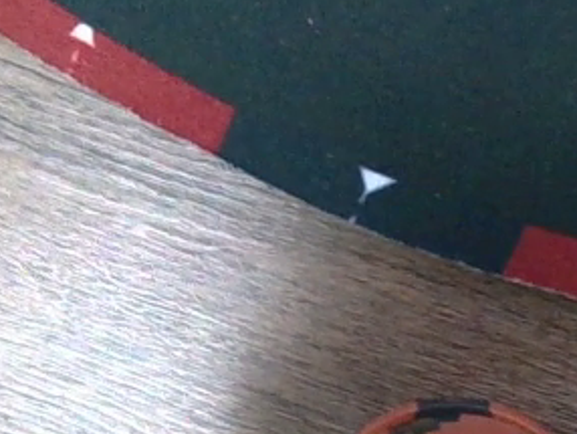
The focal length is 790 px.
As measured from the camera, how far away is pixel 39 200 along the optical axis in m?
0.118

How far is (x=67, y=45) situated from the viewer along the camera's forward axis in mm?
111

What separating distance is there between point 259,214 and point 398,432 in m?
0.035

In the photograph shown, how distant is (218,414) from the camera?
0.384 feet

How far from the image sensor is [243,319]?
11.4 cm

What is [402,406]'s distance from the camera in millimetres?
110

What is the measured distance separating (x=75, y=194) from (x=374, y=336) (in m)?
0.046

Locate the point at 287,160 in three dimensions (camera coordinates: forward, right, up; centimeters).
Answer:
(10.7, 0.0, 0.7)

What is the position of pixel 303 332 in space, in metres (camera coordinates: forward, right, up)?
(0.113, 0.002, -0.017)

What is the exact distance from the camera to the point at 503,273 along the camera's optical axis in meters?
0.103

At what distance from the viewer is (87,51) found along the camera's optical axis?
111 millimetres

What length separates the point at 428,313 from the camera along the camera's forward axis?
0.108 m

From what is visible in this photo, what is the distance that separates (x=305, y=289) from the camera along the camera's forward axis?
0.112m

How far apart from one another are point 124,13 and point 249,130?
2.2 centimetres

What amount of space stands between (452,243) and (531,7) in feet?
0.103

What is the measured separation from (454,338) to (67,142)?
2.37 inches

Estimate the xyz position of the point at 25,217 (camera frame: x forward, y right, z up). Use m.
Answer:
(0.119, -0.037, 0.000)
